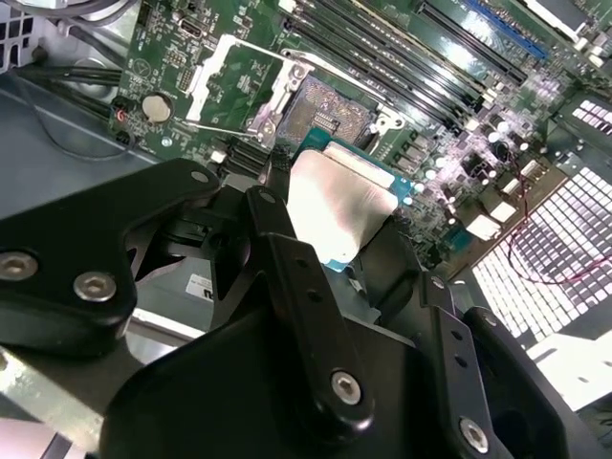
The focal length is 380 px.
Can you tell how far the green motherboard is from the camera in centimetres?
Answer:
26.7 centimetres
